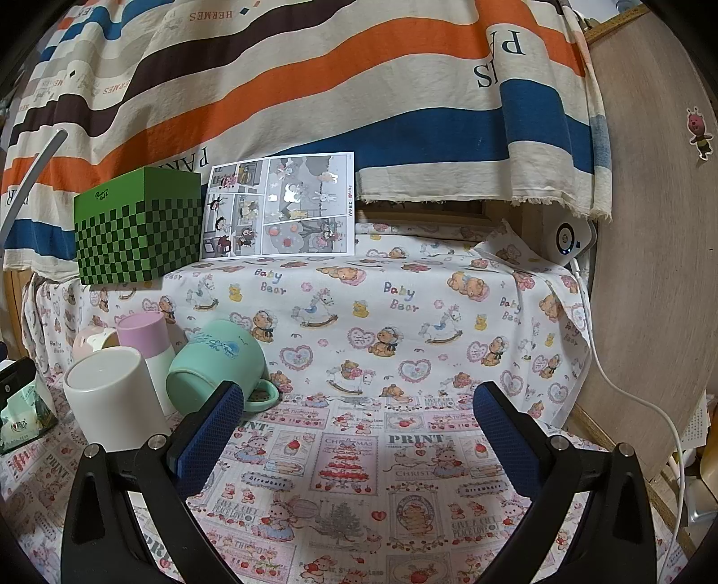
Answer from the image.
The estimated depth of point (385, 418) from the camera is 10.7 in.
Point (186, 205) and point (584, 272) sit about 21.0 in from each other.
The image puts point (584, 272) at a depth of 10.4 in.
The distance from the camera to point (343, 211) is 14.4 in.
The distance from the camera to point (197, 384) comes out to 8.3 in.
